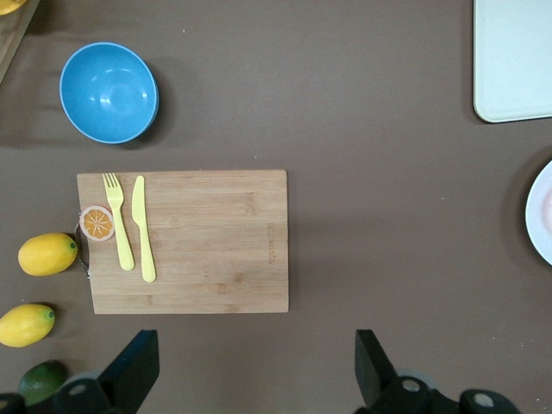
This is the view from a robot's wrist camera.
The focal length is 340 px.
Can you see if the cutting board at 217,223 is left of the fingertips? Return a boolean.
true

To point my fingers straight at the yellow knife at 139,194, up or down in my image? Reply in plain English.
For the fingers to point right at the yellow knife, the wrist-cam view says move up.

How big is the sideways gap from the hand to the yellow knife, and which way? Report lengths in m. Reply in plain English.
The left/right displacement of the yellow knife relative to the tool tip is 0.209 m left.

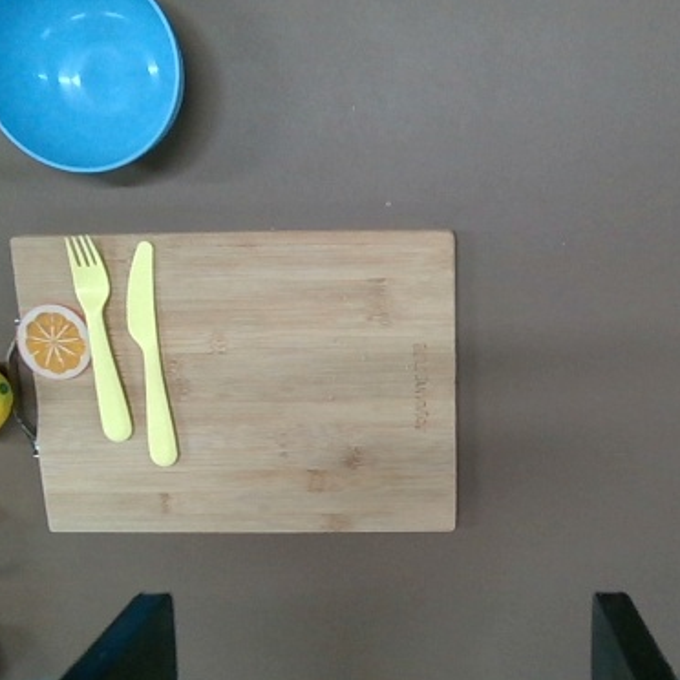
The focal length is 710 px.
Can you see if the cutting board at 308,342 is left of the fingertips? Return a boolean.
true

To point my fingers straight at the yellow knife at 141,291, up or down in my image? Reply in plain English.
For the fingers to point right at the yellow knife, the wrist-cam view says move up.

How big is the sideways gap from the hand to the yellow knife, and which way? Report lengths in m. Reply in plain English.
The left/right displacement of the yellow knife relative to the tool tip is 0.204 m left.

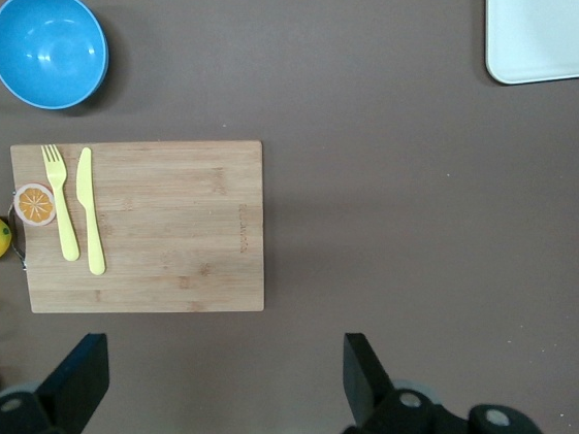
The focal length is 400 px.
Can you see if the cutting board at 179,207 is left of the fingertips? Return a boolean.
true

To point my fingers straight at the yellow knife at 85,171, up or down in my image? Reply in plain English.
For the fingers to point right at the yellow knife, the wrist-cam view says move up.

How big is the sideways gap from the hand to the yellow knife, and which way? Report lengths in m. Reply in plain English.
The left/right displacement of the yellow knife relative to the tool tip is 0.209 m left.

